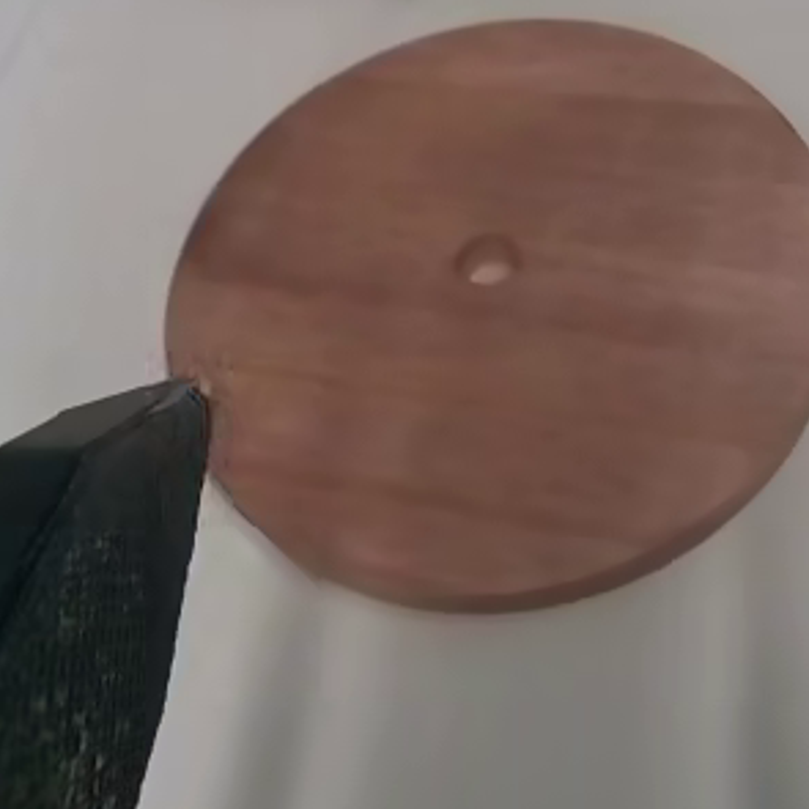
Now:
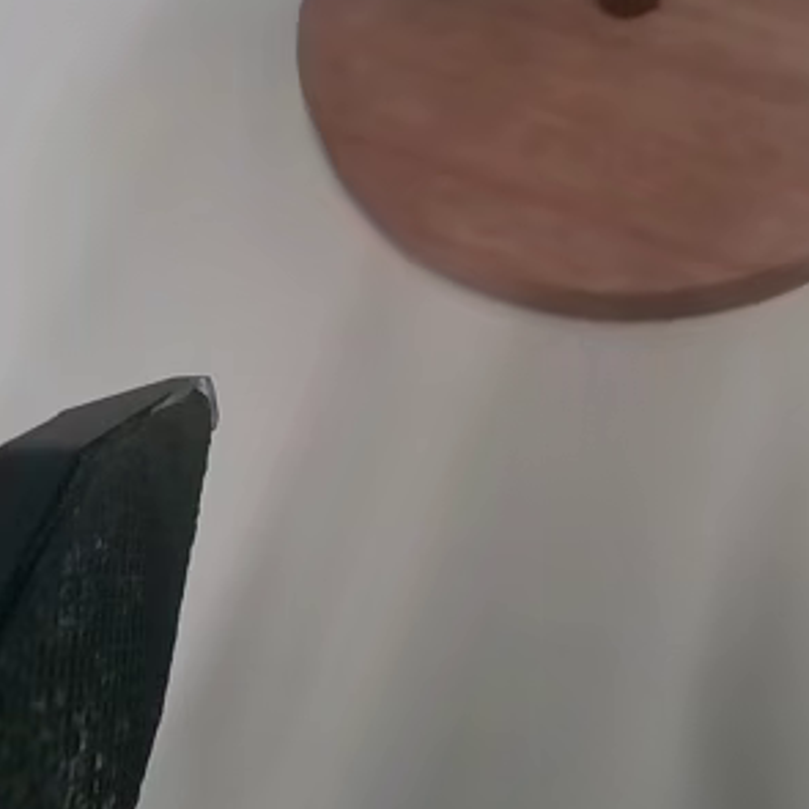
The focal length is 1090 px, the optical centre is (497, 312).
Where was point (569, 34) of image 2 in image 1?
[435, 308]
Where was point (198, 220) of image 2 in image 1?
hidden
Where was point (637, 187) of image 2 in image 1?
[531, 465]
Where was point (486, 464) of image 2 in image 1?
[434, 801]
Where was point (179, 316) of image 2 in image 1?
hidden
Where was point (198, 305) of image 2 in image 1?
hidden
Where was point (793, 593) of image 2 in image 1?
out of view
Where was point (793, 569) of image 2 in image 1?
out of view
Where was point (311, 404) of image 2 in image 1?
[242, 766]
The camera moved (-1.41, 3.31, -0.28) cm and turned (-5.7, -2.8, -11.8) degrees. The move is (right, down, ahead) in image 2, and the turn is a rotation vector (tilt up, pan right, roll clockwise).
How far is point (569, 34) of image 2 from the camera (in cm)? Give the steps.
Same point in image 1: (435, 308)
Lens distortion: small
With the camera's turn undone = (435, 308) rotated by (5.7, 2.8, 11.8) degrees = (501, 193)
Disparity in y = 193 - 34 = 159 px
Pixels from centre = 193 - 312 = -119 px
Depth = (focal length * move down - pixels from centre * move ahead) / disparity = (1090 * 3.31 - (-119) * (-0.28)) / 159 = (3607.9 - 33.32) / 159 = 3574.58 / 159 = 22.5 cm
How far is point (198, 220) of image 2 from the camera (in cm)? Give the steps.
Same point in image 1: hidden, so can't triangulate
Estimated depth ≈ 22.2 cm
